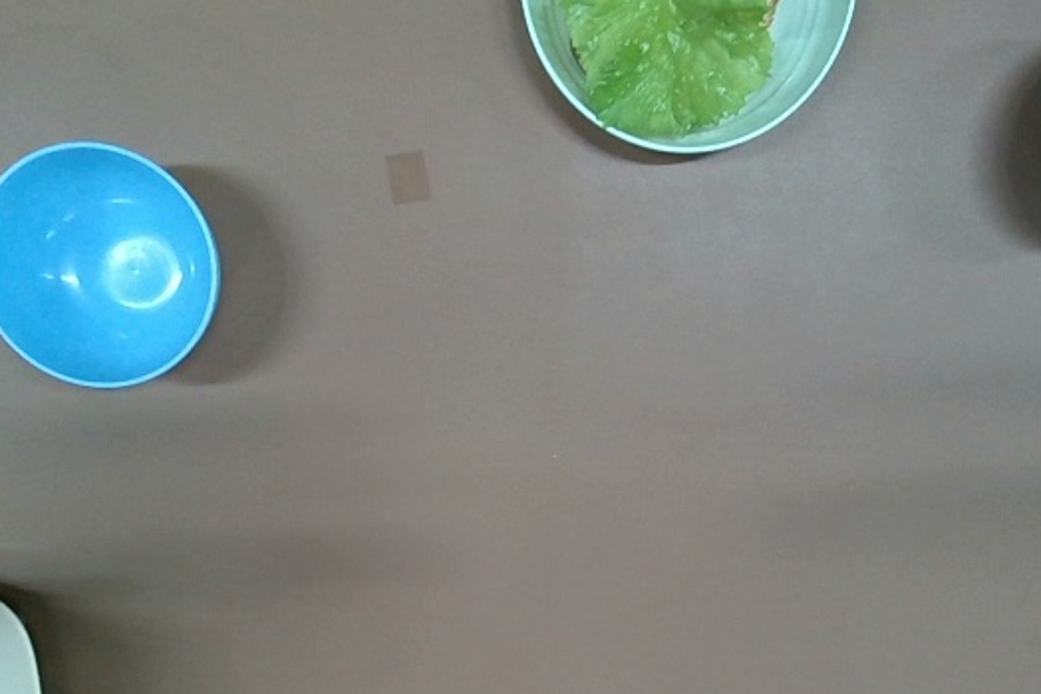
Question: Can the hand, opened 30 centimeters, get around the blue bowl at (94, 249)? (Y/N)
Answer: Y.

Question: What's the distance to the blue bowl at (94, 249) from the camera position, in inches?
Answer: 18.4 inches.

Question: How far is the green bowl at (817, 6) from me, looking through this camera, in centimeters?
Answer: 45.6 centimeters.

